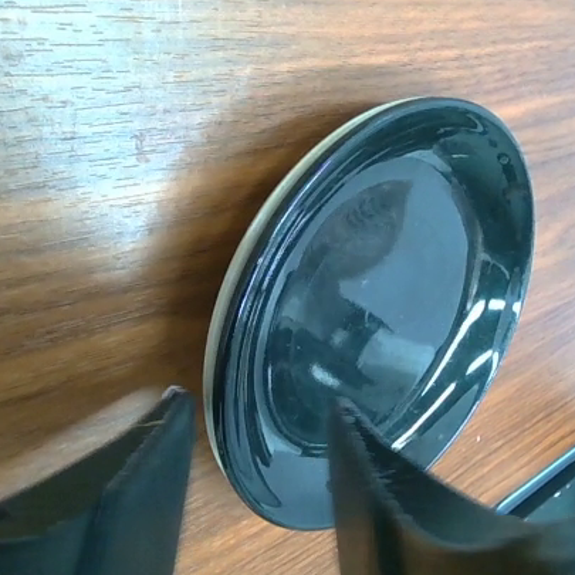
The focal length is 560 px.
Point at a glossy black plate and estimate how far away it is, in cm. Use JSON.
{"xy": [395, 284], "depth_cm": 19.4}
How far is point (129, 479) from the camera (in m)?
0.088
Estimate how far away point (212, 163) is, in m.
0.148
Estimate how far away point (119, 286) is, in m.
0.144
